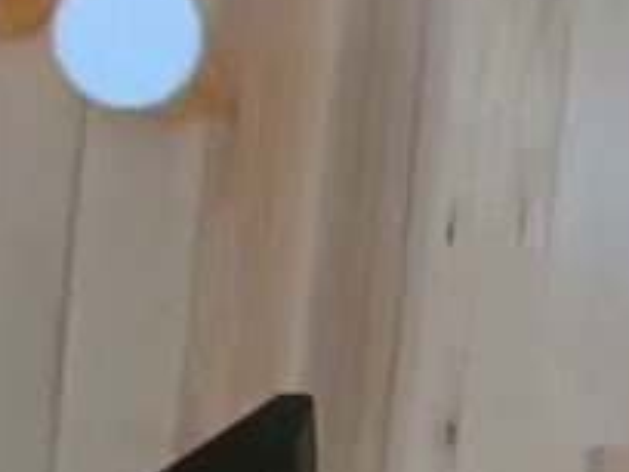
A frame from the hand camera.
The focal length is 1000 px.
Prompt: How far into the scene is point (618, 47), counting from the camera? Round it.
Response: 37 cm

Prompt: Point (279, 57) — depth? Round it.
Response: 38 cm

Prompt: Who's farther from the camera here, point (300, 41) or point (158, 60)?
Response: point (300, 41)

